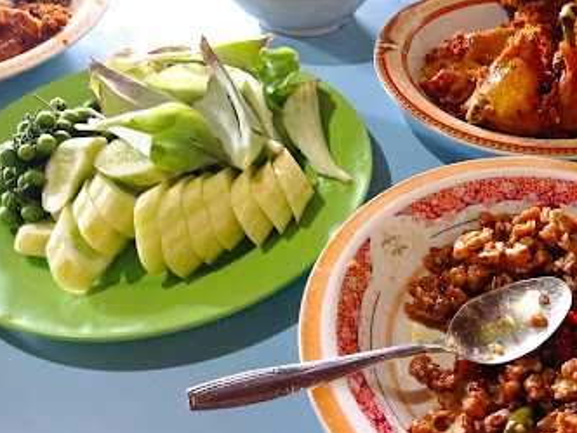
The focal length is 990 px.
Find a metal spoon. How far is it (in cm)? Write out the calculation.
Position in the image: (464, 339)
Edges: (190, 406), (569, 305)
Size in the image = sqrt((569 - 190)**2 + (406 - 305)**2) = 392 px
Real size ~ 19.5 cm
Depth = focal length * real size / size in the image = 990 * 19.5 / 392 = 49.2 cm
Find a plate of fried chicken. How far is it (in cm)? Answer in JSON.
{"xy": [539, 68], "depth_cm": 61.8}
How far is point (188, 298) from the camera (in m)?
0.52
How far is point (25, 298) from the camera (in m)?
0.52
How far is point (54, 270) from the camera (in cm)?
52.2
